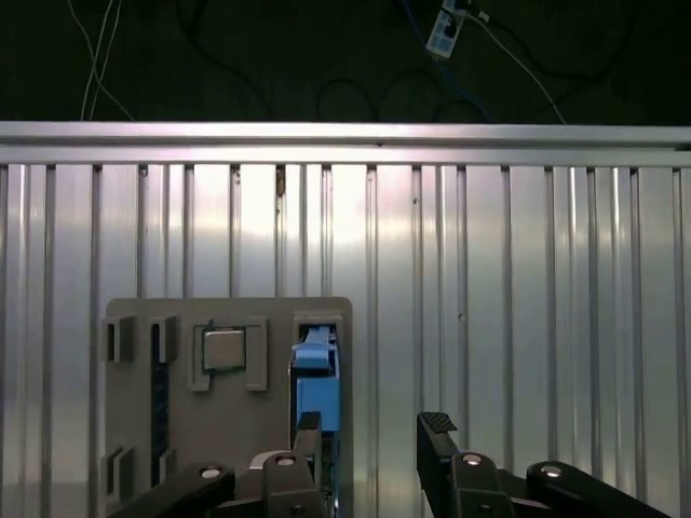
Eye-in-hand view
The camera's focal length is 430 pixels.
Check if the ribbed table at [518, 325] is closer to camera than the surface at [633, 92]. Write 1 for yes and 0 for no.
1
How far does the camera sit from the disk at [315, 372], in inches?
8 in.
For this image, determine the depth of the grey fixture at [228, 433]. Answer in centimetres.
36 cm.
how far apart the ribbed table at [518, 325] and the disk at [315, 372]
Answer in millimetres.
234 mm.
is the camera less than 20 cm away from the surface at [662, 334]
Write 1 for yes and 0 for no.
0
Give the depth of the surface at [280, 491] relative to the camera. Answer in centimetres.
10 cm.
